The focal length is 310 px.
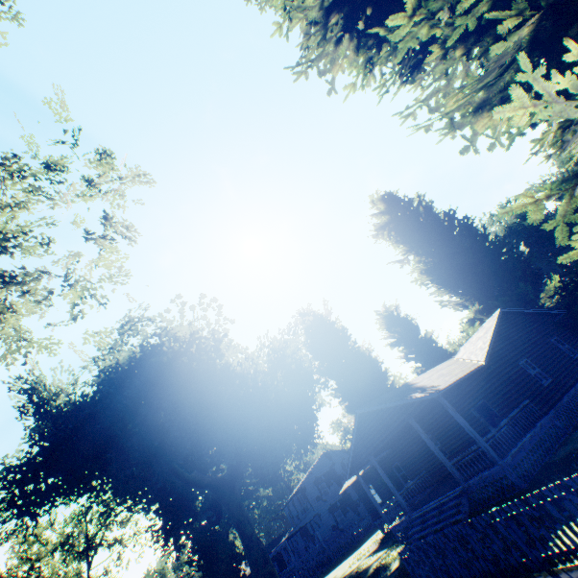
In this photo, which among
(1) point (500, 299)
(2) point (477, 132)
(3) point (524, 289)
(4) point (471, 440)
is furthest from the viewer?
(1) point (500, 299)

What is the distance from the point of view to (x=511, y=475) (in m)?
12.4

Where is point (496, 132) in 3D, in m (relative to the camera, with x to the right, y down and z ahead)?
(3.98, -2.98, 5.92)

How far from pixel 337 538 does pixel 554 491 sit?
134 feet

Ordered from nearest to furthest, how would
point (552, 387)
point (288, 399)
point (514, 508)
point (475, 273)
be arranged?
point (514, 508)
point (552, 387)
point (475, 273)
point (288, 399)

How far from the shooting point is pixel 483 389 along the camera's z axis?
17.7 meters

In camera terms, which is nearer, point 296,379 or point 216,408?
point 216,408

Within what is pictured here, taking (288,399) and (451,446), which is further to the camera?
(288,399)

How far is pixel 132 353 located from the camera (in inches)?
1173

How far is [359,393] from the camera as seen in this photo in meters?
28.7

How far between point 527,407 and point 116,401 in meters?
33.0

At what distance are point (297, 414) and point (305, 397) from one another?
289cm

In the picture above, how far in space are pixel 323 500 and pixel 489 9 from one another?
47576 mm

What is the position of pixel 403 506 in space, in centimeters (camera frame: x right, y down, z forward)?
(660, 1252, 1758)

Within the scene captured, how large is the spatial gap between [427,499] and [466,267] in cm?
1872

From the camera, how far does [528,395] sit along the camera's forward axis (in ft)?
52.7

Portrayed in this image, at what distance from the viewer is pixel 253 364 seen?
102ft

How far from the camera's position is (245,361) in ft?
104

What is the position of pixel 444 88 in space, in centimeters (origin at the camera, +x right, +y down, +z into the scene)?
(347, -447, 692)

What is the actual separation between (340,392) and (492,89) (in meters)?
27.4

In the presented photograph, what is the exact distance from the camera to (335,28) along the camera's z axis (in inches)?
276

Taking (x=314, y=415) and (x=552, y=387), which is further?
(x=314, y=415)

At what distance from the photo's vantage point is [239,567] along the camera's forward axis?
20.5 metres
